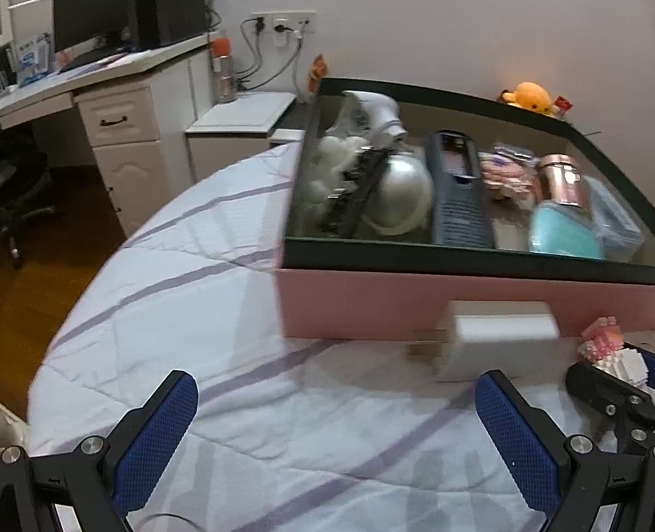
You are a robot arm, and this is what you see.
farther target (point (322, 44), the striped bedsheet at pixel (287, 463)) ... point (322, 44)
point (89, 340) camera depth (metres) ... 0.141
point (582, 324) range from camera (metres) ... 0.145
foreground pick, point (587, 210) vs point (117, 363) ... point (117, 363)
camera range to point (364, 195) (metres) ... 0.169
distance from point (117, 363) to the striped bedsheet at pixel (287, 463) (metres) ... 0.093
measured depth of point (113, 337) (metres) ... 0.144
